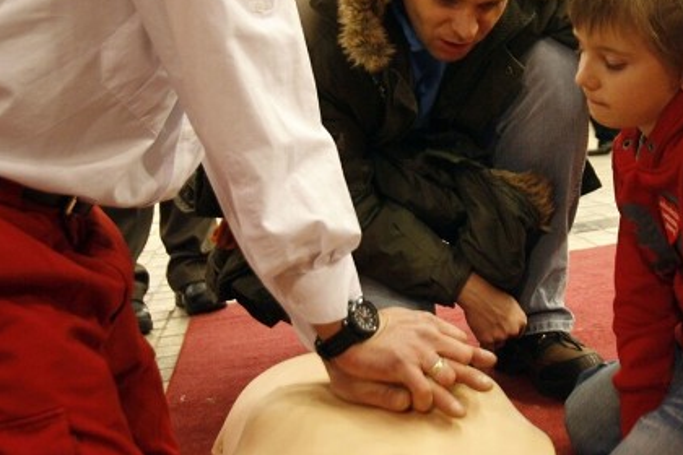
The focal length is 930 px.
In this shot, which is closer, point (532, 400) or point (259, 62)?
point (259, 62)

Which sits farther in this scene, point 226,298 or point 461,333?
point 226,298

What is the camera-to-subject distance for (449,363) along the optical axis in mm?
1080

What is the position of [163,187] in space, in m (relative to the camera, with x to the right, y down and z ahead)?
(-0.22, -0.05, 1.17)

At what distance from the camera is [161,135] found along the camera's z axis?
116 centimetres

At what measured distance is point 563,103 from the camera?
5.47ft

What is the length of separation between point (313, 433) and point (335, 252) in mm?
211

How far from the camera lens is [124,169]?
1.07m

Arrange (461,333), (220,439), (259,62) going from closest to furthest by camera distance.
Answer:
(259,62)
(461,333)
(220,439)

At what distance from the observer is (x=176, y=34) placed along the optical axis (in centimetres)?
94

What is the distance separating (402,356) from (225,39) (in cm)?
40

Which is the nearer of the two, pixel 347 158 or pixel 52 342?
pixel 52 342

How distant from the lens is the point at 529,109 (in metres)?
1.69

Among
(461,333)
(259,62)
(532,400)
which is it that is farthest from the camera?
(532,400)

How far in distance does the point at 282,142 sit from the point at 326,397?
1.13ft

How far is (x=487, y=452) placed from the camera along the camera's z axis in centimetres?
104

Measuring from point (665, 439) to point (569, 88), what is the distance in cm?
76

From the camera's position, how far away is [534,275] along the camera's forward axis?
5.77ft

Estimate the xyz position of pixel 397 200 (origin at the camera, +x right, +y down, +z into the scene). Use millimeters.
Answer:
(103, -49, 1690)

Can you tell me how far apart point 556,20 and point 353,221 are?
887 mm

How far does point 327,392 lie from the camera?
3.77 feet

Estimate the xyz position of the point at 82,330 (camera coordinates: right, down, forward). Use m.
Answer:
(-0.27, 0.11, 1.05)

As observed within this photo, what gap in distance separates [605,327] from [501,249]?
1.53 ft
